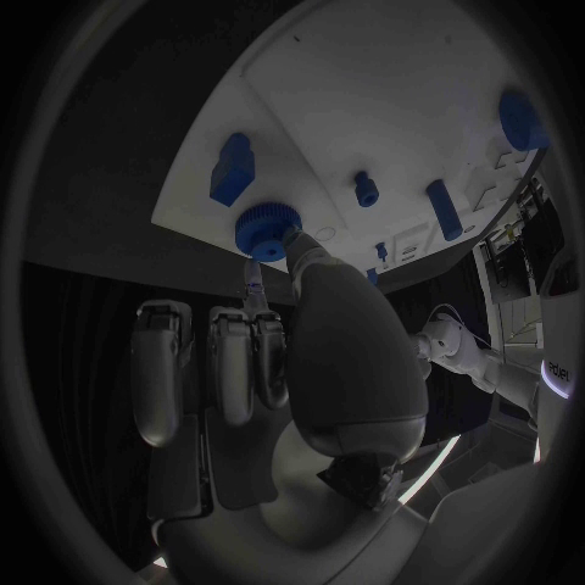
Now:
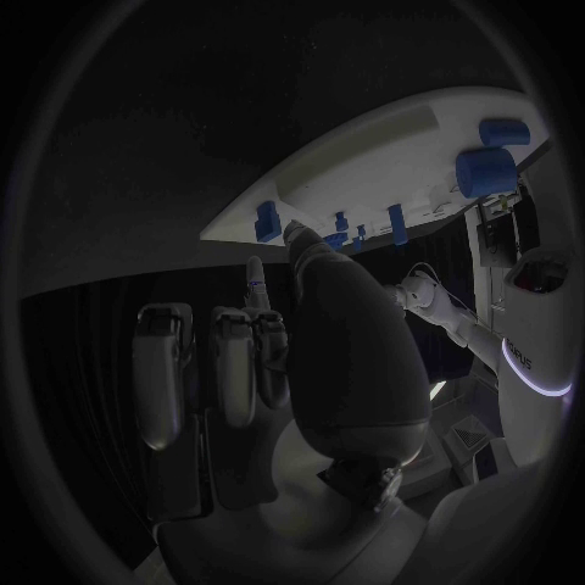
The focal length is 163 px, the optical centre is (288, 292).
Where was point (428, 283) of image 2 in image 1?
[454, 326]
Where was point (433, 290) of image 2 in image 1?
[459, 334]
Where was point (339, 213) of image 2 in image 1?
[360, 175]
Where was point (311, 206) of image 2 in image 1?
[312, 132]
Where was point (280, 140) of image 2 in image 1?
[252, 0]
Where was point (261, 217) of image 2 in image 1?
[224, 161]
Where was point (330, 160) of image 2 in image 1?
[338, 3]
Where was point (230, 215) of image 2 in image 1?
[183, 168]
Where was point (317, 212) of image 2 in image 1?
[324, 162]
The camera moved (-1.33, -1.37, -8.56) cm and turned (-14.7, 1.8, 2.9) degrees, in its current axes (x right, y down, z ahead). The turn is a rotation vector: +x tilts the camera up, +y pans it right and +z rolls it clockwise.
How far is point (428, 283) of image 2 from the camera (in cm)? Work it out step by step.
In image 1: (454, 326)
Lens distortion: too large to triangulate
Depth ≈ 40.4 cm
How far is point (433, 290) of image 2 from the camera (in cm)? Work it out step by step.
In image 1: (459, 334)
Lens distortion: too large to triangulate
Depth ≈ 40.6 cm
